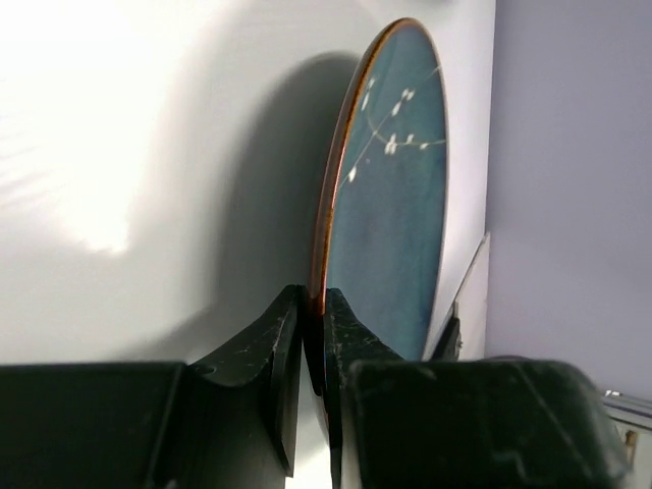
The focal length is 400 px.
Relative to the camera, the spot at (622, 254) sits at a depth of 54.7 centimetres.
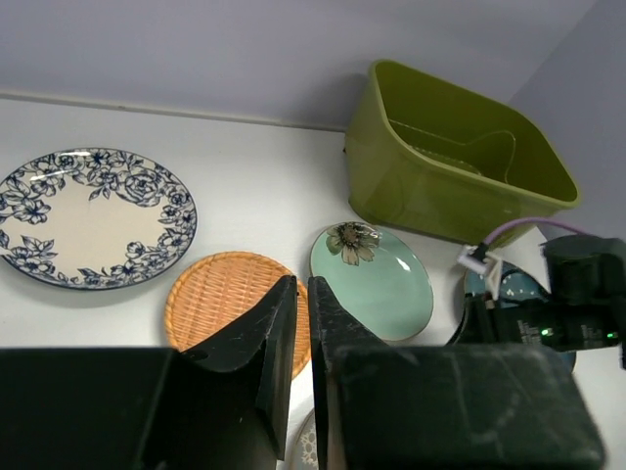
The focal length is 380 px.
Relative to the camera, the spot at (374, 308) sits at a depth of 53.6 centimetres.
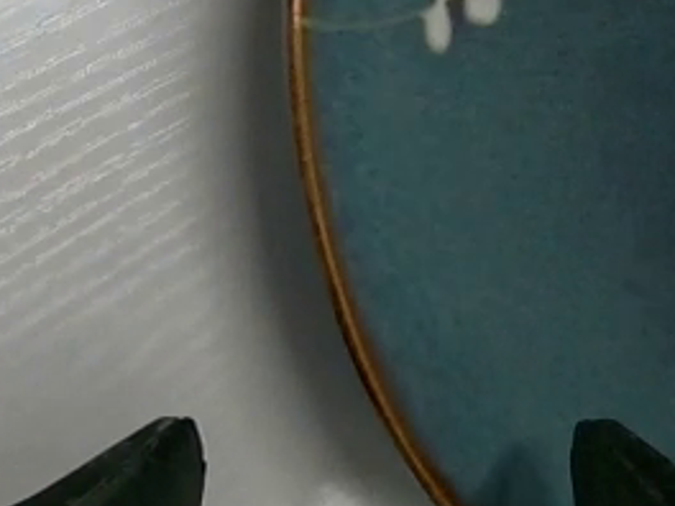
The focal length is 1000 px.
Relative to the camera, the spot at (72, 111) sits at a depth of 14.5 centimetres.
